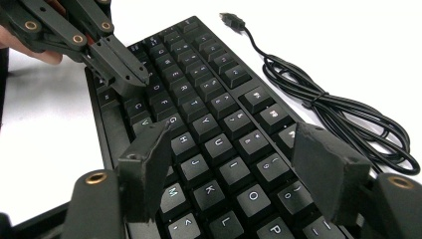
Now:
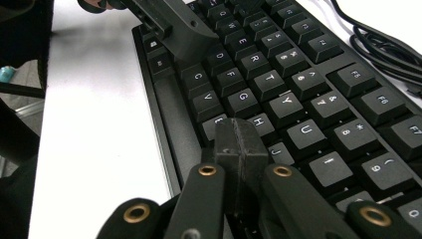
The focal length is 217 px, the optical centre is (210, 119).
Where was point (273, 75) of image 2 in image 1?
[197, 100]
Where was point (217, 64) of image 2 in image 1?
[154, 94]
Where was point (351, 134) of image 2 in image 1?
[251, 143]
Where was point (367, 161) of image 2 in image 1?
[261, 161]
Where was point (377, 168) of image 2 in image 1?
[267, 166]
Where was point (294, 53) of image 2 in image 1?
[213, 81]
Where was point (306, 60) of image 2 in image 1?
[223, 86]
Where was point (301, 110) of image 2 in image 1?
[216, 127]
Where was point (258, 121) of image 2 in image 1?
[183, 139]
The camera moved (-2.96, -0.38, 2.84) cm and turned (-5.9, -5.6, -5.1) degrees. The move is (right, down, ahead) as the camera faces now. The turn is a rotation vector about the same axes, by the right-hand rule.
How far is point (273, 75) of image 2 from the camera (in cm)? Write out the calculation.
In image 1: (197, 100)
Lens distortion: small
Without the rotation = (197, 100) rotated by (5.9, 5.6, 5.1) degrees = (221, 77)
Parallax in x = 221 − 273 = -52 px
Pixels from centre = 221 − 210 = 11 px
Depth = (focal length × move right − pixels from centre × move ahead) ÷ parallax = (217 × (-2.96) − 11 × 2.84) ÷ (-52) = (-642.32 − 31.24) ÷ (-52) = -673.56 ÷ (-52) = 13.0 cm
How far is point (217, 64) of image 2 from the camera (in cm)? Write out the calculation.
In image 1: (154, 94)
Lens distortion: small
Without the rotation = (154, 94) rotated by (5.9, 5.6, 5.1) degrees = (179, 68)
Parallax in x = 179 − 217 = -38 px
Pixels from centre = 179 − 210 = -31 px
Depth = (focal length × move right − pixels from centre × move ahead) ÷ parallax = (217 × (-2.96) − (-31) × 2.84) ÷ (-38) = (-642.32 − (-88.04)) ÷ (-38) = -554.28 ÷ (-38) = 14.6 cm
